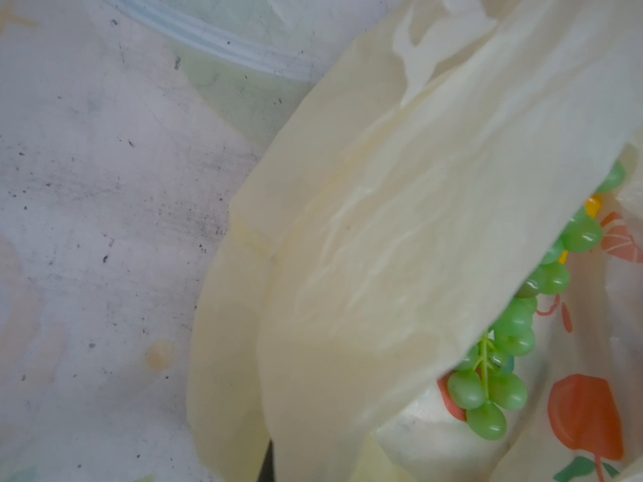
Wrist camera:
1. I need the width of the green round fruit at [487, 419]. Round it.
0.02 m
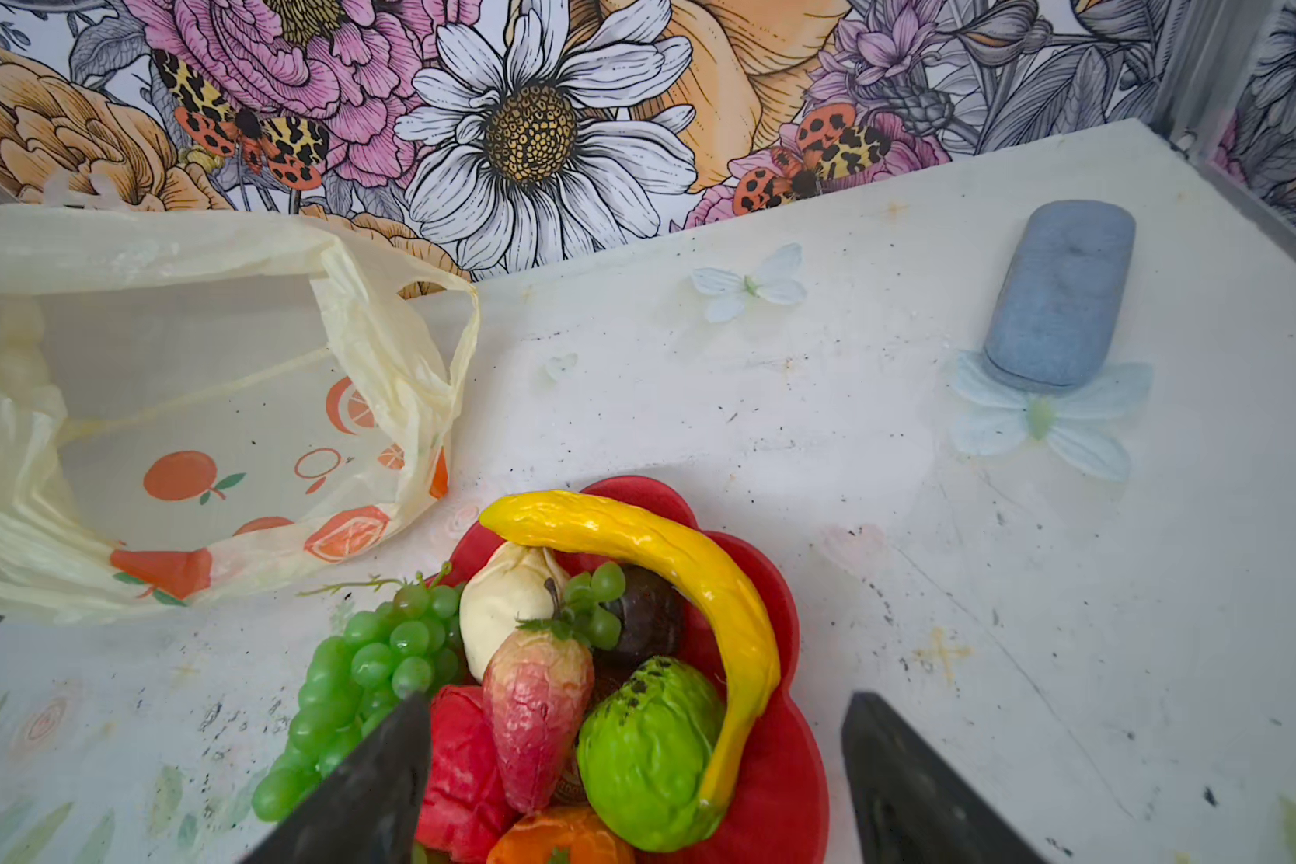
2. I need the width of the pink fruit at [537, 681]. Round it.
0.04 m
